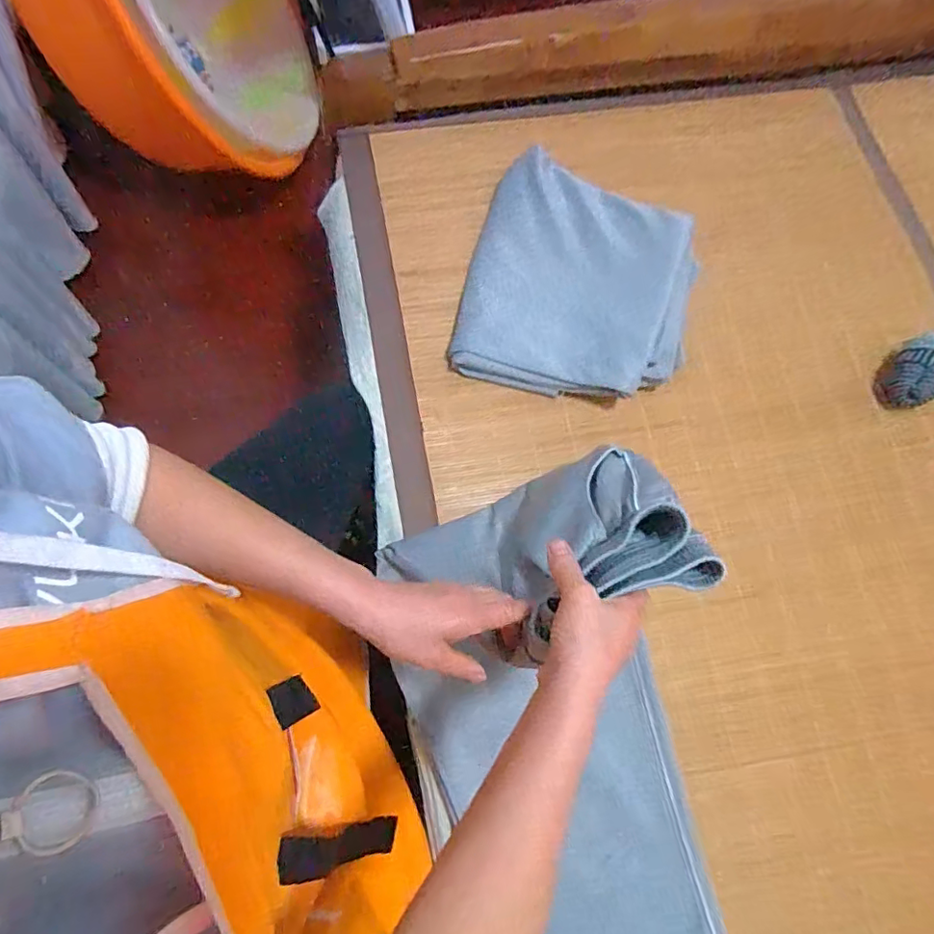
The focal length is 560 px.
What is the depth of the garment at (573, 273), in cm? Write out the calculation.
Opposite edges: (541, 148), (483, 380)
Physical size ~ 29.4 cm
Size in pixels = sqrt((541 - 483)**2 + (380 - 148)**2) = 239 px
Depth = focal length * physical size / size in pixels = 560 * 29.4 / 239 = 68.9 cm
